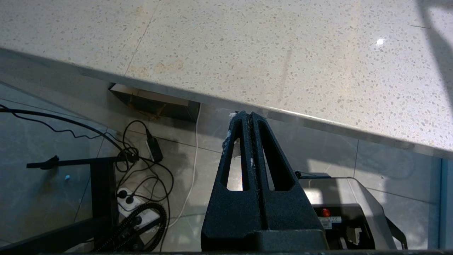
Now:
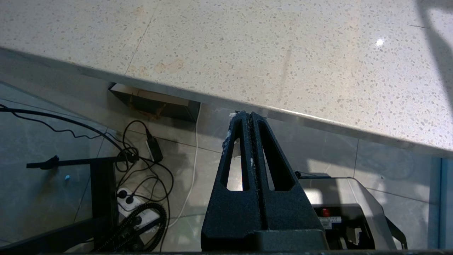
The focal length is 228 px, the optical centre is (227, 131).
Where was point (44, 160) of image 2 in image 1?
[44, 160]
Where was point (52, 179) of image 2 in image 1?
[52, 179]
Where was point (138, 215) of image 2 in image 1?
[139, 215]
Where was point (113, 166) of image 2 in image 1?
[113, 166]
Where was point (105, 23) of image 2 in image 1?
[105, 23]
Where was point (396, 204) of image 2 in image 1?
[396, 204]
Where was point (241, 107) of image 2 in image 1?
[241, 107]
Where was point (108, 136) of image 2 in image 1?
[108, 136]
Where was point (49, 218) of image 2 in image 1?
[49, 218]
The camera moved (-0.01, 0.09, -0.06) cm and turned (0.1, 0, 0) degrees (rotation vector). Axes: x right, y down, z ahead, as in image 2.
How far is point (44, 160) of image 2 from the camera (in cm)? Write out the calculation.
Same point in image 1: (44, 160)
Lens distortion: small
Corrected for the turn = (44, 160) rotated by (-0.1, 0, 0) degrees = (44, 160)
Parallax in x = 44 - 44 = 0 px, too small to triangulate
Depth ~ 112.6 cm
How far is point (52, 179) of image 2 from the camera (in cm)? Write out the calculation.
Same point in image 1: (52, 179)
Lens distortion: small
Corrected for the turn = (52, 179) rotated by (-0.1, 0, 0) degrees = (52, 179)
Parallax in x = 52 - 52 = 0 px, too small to triangulate
Depth ~ 111.0 cm
